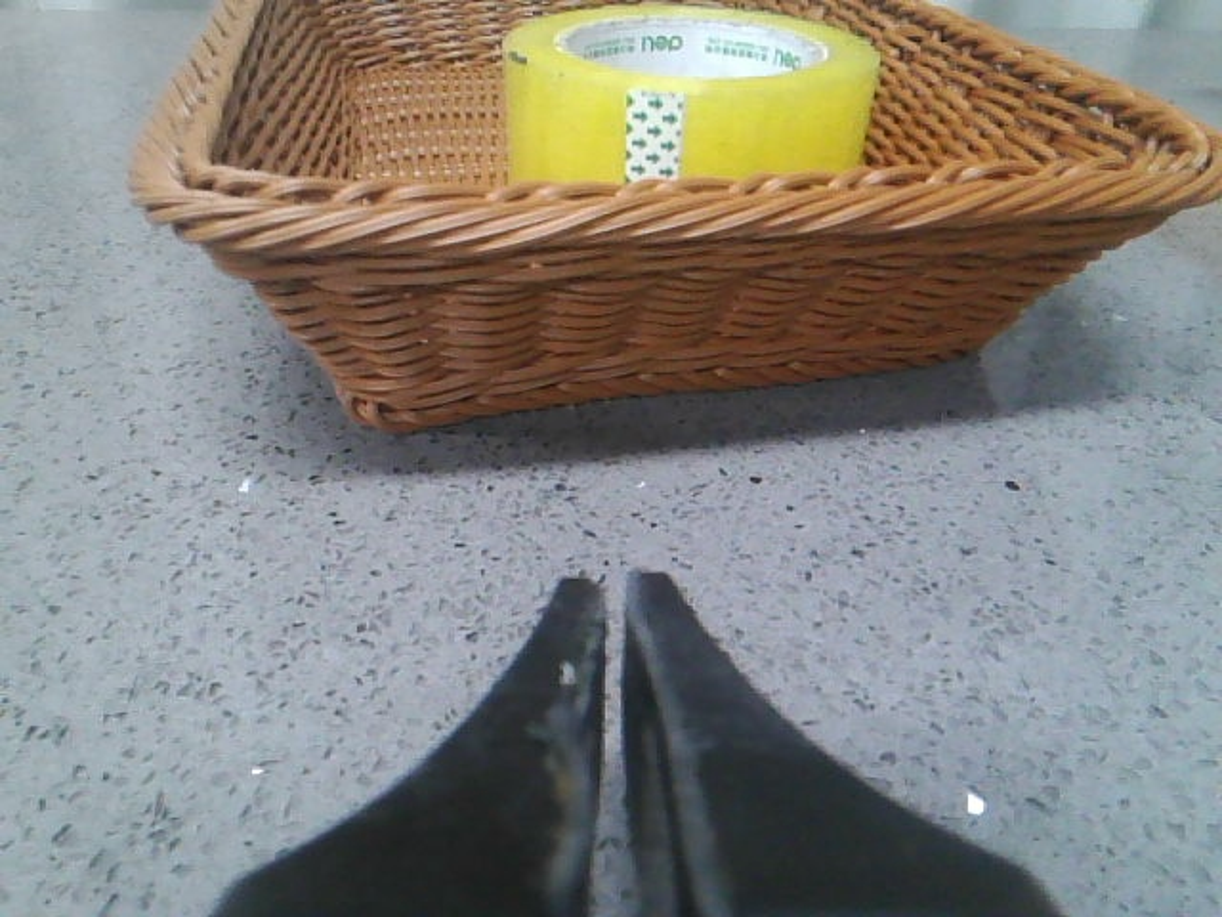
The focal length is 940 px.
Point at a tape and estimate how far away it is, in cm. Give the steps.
Position in the image: (692, 98)
Edges: (506, 99), (878, 84)
Apparent size = sqrt((878 - 506)**2 + (99 - 84)**2) = 372 px
Physical size ~ 10.6 cm
Depth = focal length * physical size / apparent size = 940 * 10.6 / 372 = 26.8 cm
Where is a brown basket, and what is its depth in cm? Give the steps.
Position in the image: (650, 287)
Edges: (149, 214), (1167, 214)
Apparent size = 1167 - 149 = 1018 px
Physical size ~ 20.5 cm
Depth = focal length * physical size / apparent size = 940 * 20.5 / 1018 = 18.9 cm
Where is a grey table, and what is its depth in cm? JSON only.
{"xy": [174, 669], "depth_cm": 16.4}
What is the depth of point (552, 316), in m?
0.20
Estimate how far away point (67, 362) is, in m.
0.24
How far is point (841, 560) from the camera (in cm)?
19.3
